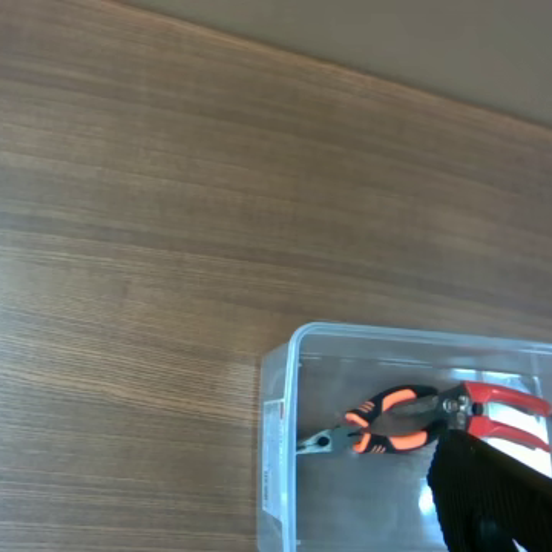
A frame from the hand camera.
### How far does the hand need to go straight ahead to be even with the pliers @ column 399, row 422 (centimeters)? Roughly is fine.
The forward offset of the pliers @ column 399, row 422 from the gripper's fingertips along the tool axis is 27 centimeters.

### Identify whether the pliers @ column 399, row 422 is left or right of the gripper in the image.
Relative to my fingers, the pliers @ column 399, row 422 are on my right.

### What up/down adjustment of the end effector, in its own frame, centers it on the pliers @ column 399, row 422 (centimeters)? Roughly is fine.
For the arm to point straight at the pliers @ column 399, row 422, its up/down shift in the tool frame is 24 centimeters down.

